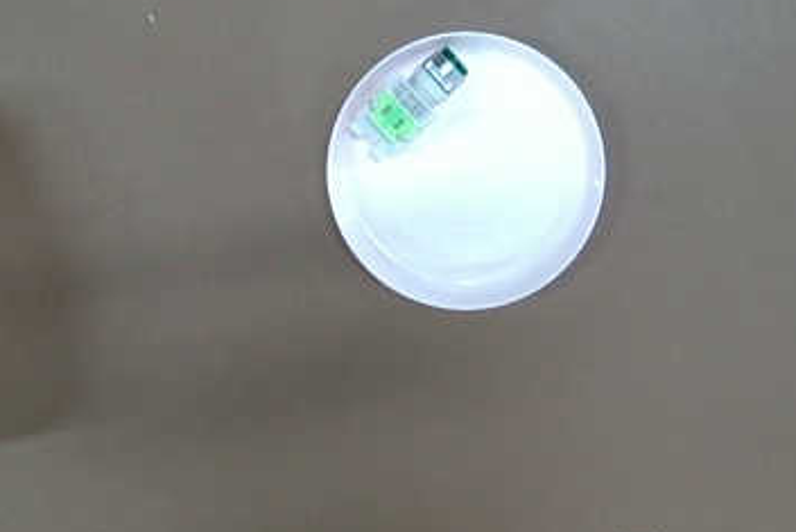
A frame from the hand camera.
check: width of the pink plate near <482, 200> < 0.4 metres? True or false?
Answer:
true
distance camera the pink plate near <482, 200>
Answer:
598 millimetres
